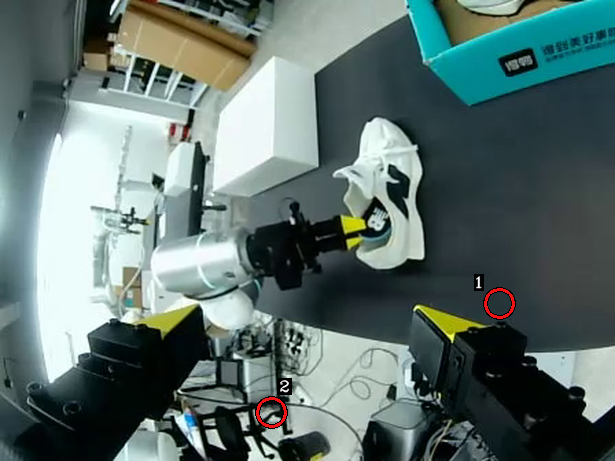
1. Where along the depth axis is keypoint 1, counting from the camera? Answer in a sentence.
The depth of keypoint 1 is 14.5 inches.
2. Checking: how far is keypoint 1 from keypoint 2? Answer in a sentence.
From keypoint 1 to keypoint 2 it is 90.2 inches.
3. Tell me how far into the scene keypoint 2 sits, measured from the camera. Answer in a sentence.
The photo places keypoint 2 at a depth of 81.7 inches.
